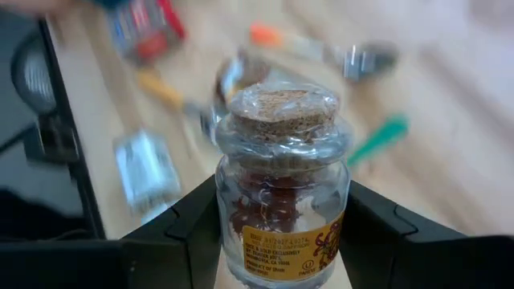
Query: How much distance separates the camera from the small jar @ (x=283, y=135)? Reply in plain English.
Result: It's about 6.1 cm away.
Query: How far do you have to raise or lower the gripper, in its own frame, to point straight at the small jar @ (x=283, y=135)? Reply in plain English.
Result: Looks like 3.6 cm up.
